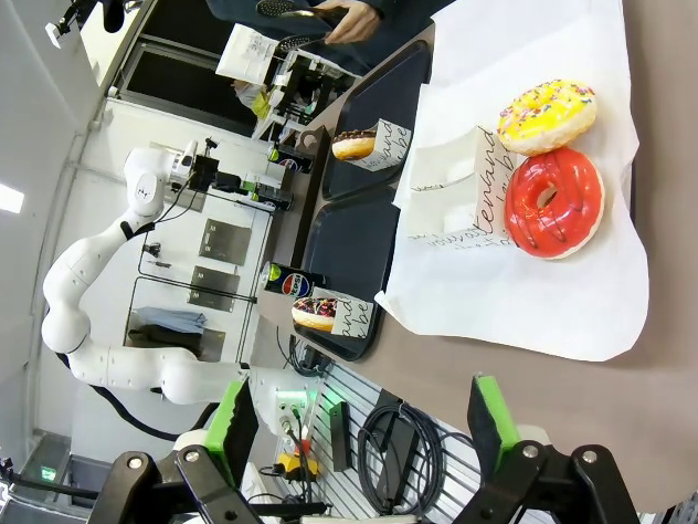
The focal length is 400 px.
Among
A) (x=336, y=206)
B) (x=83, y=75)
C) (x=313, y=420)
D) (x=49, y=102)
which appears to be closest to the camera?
(x=336, y=206)

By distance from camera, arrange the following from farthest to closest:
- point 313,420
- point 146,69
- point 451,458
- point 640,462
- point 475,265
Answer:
1. point 146,69
2. point 313,420
3. point 451,458
4. point 475,265
5. point 640,462

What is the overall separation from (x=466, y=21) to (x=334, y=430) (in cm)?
82.2

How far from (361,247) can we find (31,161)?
297.8 cm

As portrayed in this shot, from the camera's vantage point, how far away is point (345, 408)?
847 millimetres

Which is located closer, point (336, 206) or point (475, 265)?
point (475, 265)

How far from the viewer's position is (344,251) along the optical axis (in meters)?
0.689

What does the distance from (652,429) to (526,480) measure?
0.212 meters

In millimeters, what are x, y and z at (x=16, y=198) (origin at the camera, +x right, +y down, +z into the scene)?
(-2418, -478, 2154)

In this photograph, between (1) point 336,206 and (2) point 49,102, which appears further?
(2) point 49,102

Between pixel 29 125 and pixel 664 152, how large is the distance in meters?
3.111

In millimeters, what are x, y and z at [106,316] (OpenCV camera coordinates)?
(-2502, 551, 3575)

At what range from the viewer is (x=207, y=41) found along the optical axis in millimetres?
3742

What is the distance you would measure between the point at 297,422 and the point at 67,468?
404.2cm

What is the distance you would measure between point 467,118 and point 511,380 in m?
0.292

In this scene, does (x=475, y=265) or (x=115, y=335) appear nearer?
(x=475, y=265)

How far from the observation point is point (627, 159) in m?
0.222

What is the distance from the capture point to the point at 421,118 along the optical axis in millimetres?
488

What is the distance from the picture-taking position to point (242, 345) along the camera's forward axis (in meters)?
4.229

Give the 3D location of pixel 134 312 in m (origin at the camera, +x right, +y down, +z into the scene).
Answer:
(-2.216, 0.508, 3.695)

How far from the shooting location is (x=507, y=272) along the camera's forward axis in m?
0.339

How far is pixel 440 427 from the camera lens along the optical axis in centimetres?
57.3

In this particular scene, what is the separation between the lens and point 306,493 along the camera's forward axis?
86.6cm
